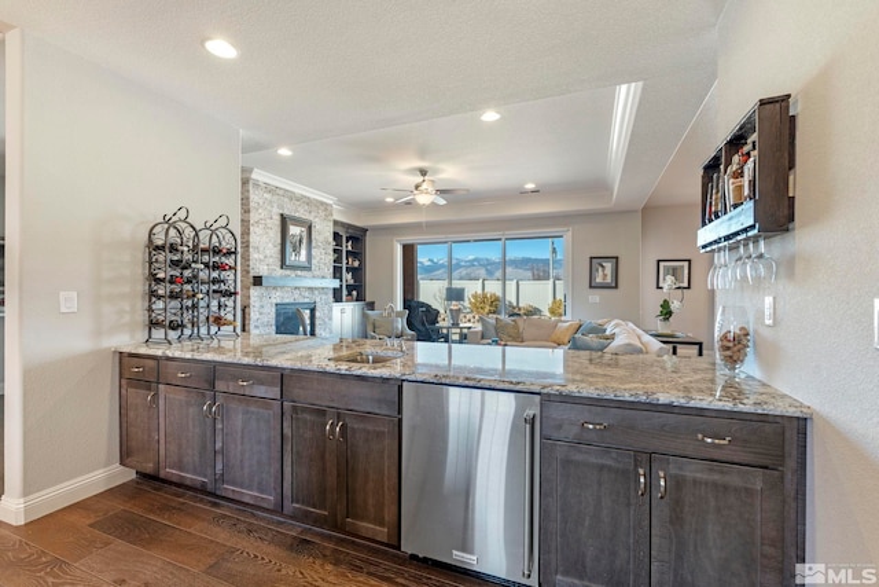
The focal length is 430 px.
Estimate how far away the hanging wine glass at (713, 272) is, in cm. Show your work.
Edge pixels: (715, 250), (712, 290)
Real size ≈ 19.0 cm
Size in pixels = √((715 - 712)² + (290 - 250)²) = 40 px
Distance from the camera = focal length × real size / size in pixels = 430 × 19.0 / 40 = 204.2 cm
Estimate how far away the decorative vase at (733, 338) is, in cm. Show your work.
Edge pixels: (733, 305), (733, 372)
Real size ≈ 28.3 cm
Size in pixels = 372 - 305 = 67 px
Distance from the camera = focal length × real size / size in pixels = 430 × 28.3 / 67 = 181.6 cm
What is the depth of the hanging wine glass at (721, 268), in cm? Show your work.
Edge pixels: (723, 246), (722, 289)
Real size ≈ 19.7 cm
Size in pixels = √((723 - 722)² + (289 - 246)²) = 43 px
Distance from the camera = focal length × real size / size in pixels = 430 × 19.7 / 43 = 197.0 cm
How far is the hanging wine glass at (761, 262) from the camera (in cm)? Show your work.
Edge pixels: (763, 236), (760, 281)
Real size ≈ 16.8 cm
Size in pixels = √((763 - 760)² + (281 - 236)²) = 45 px
Distance from the camera = focal length × real size / size in pixels = 430 × 16.8 / 45 = 160.5 cm
